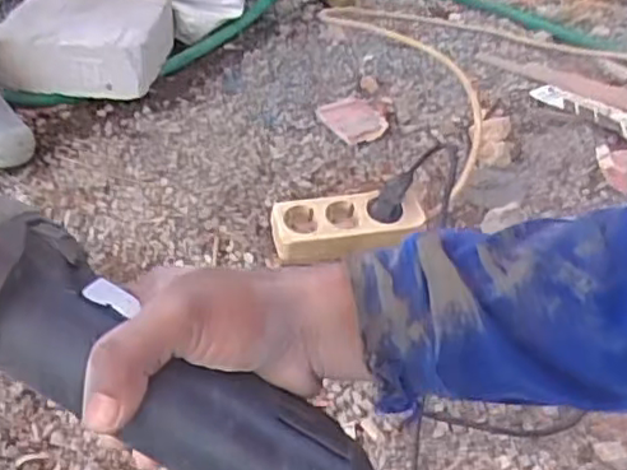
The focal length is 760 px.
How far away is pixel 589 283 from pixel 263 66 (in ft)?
2.602

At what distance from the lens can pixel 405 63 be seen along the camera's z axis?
1.121m

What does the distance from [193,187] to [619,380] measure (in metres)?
0.602

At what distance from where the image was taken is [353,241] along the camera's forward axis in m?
0.783

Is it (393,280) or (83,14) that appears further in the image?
(83,14)

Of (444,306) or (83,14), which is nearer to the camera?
(444,306)

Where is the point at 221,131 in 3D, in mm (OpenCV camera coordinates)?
(-116, -129, 941)

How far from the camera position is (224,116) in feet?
3.164

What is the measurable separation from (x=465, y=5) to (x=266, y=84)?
1.470 ft

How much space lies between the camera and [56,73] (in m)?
0.897

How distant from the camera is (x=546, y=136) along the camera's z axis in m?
1.020

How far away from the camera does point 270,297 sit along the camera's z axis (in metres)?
0.326

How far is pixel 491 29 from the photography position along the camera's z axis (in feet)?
4.022

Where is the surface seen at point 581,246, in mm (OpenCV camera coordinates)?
(115, 5, 337)

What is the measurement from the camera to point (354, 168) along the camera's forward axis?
92.3cm

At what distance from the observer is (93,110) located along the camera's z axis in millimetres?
930

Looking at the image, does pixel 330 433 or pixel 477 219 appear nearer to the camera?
pixel 330 433

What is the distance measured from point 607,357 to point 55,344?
0.755 ft

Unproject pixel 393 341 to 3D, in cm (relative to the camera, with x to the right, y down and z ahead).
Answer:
(3.4, 4.7, 33.6)

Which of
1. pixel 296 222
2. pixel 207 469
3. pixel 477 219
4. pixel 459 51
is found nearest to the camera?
pixel 207 469

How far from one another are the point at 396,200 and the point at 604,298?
1.544 ft

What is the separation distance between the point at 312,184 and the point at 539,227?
0.554m

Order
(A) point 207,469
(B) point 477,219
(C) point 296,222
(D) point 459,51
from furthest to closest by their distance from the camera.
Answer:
(D) point 459,51, (B) point 477,219, (C) point 296,222, (A) point 207,469
